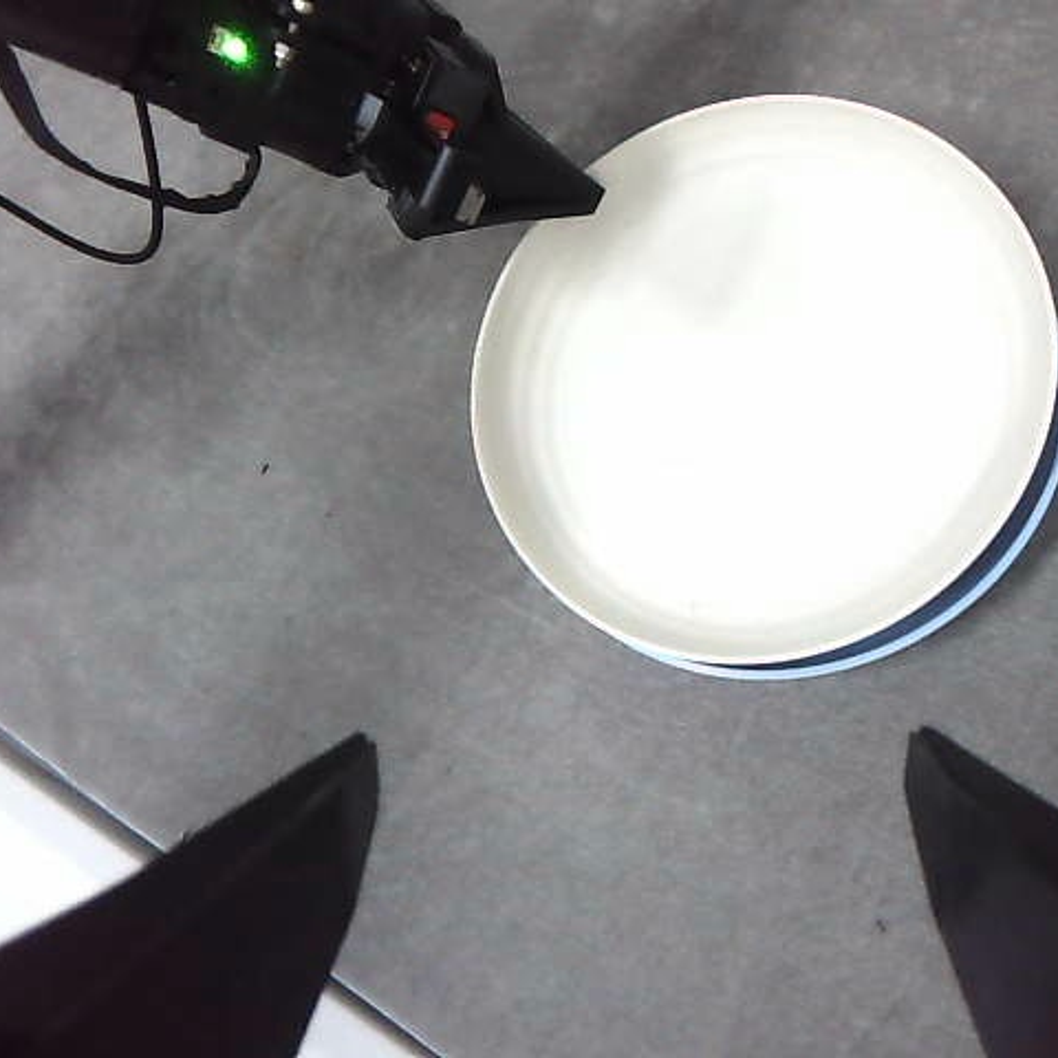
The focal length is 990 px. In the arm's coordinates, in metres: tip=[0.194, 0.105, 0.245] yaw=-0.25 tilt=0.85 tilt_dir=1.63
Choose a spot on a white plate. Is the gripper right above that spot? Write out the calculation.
White plate: at (768, 375)
Spot straight below the gripper: (867, 900)
Error right in the image ~ -0.018 m
Error up in the image ~ 0.187 m
Image right, in the arm's axes = (cos(yaw), sin(yaw)) = (cos(-0.25), sin(-0.25)) = (0.969, -0.247)
Image up, in the arm's axes = (-sin(yaw), cos(yaw)) = (0.247, 0.969)
Move = error right * image right + error up * image up = -0.018 * (0.969, -0.247) + 0.187 * (0.247, 0.969) = (0.029, 0.186) m
Goal = tip + move = (0.194, 0.105) + (0.029, 0.186) = (0.223, 0.291) m
Length of the move = sqrt(0.029**2 + 0.186**2) = 0.188 m
Lined up (within 0.02 m)? 0.188 >= 0.02, so no
